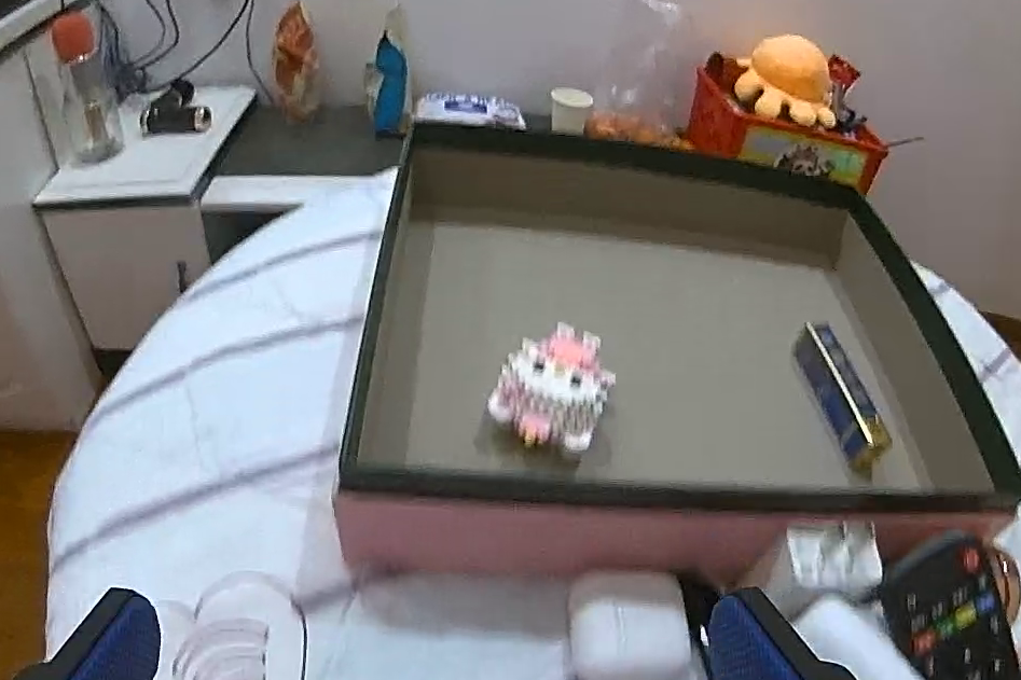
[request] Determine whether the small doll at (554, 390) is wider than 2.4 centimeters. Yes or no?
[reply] Yes.
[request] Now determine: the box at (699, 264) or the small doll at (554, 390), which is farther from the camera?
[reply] box
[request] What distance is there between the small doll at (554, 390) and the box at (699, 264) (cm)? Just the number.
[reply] 16.9
